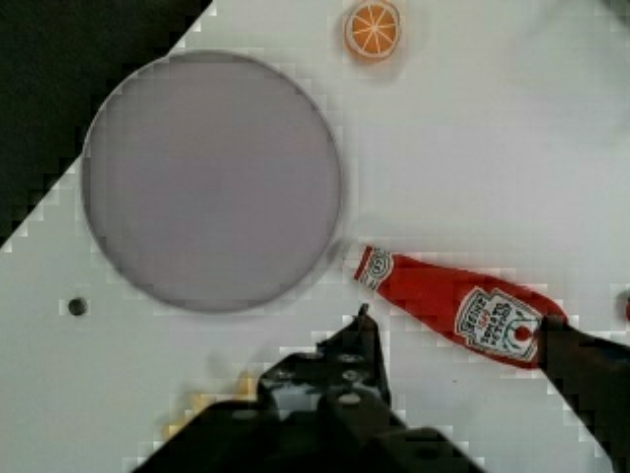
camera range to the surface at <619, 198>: 0.58 meters
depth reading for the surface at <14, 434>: 0.59 meters
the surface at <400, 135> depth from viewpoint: 0.58 meters
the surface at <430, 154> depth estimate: 0.58 meters
